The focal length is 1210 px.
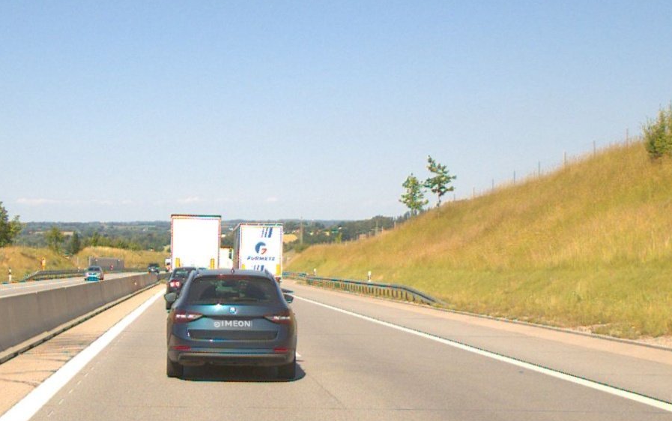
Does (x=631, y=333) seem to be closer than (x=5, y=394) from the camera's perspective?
No

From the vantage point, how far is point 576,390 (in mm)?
15634

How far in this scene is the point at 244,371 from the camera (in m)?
14.7

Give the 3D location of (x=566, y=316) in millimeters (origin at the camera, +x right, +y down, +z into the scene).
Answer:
(6350, 2802, 34088)

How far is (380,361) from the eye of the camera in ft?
64.7

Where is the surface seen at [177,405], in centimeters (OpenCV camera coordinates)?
(-173, 202, 1301)

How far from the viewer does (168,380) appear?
1509 cm

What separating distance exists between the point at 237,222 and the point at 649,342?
153 feet

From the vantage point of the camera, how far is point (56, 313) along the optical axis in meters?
28.6

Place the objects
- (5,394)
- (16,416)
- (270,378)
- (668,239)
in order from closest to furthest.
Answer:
(16,416)
(5,394)
(270,378)
(668,239)

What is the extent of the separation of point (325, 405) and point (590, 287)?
25.3m

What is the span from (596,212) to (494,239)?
8748 millimetres

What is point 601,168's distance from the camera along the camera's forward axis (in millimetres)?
64605

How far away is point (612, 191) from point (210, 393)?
41.6 meters

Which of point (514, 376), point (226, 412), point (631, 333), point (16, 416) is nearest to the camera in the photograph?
point (16, 416)

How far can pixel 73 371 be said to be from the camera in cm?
1695

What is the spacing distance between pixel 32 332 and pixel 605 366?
10950mm

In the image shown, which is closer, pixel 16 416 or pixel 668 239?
pixel 16 416

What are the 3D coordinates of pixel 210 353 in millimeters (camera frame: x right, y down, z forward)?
(-1500, 1623, 14375)

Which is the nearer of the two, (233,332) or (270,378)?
(233,332)

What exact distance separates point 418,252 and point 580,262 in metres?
30.2

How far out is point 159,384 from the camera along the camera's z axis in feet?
50.7

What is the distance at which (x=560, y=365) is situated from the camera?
19851 mm
